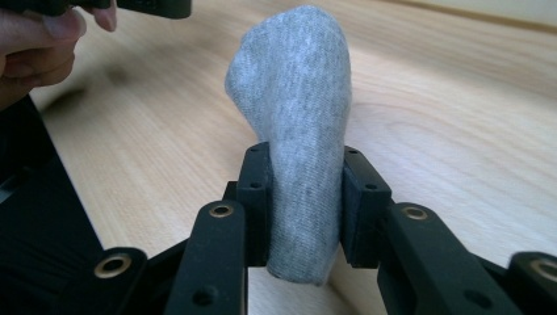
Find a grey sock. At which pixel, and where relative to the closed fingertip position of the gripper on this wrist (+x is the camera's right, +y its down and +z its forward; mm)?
(296,118), offset (-4, -18, -30)

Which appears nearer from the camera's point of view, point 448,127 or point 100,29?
point 448,127

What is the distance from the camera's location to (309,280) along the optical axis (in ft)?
0.256

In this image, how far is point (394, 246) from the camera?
0.209ft

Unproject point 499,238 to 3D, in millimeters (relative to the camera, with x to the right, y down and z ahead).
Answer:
(76, 28, 97)

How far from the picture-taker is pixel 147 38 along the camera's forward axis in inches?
9.96

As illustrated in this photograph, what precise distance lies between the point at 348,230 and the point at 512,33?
0.455 ft

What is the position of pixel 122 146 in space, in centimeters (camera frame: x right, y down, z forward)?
(-10.0, -0.7, 18.4)

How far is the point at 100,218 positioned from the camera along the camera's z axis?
0.157 metres

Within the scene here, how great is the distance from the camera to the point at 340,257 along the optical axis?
110 mm

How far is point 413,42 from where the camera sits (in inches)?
6.14

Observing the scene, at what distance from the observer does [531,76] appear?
0.125 meters

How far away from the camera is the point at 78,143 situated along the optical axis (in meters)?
0.201

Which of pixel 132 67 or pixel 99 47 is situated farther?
pixel 99 47

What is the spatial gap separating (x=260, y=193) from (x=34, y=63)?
19.3cm

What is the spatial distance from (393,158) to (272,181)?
0.215ft

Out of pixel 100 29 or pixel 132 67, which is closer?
pixel 132 67

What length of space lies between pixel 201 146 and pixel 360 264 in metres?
0.113
